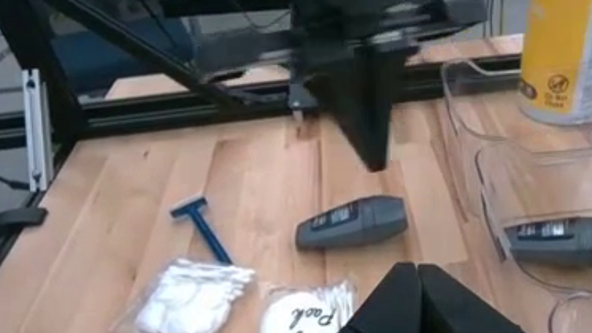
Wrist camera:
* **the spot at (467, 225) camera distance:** 0.496 m
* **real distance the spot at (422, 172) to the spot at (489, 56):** 0.309 m
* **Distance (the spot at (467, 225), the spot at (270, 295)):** 0.208 m
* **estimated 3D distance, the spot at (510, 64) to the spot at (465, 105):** 0.112 m
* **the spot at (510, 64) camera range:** 0.723 m
